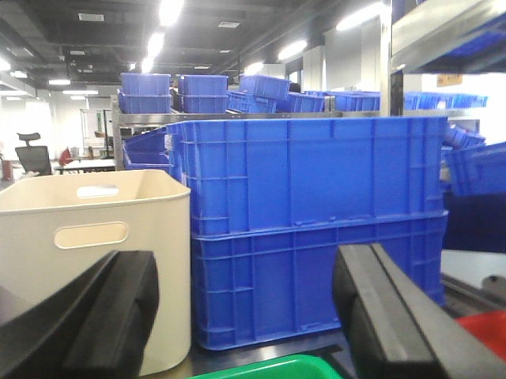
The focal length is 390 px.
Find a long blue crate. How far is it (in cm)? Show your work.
Location: (262, 284)
Edge pixels: (315, 226), (327, 328)
Span in pixels = √((327 − 315)² + (328 − 226)²) = 103 px
Physical span ≈ 16.0 cm
Distance = focal length × physical span / span in pixels = 390 × 16.0 / 103 = 60.6 cm
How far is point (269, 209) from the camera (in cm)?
55.1
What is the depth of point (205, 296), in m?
0.542
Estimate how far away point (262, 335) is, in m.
0.563
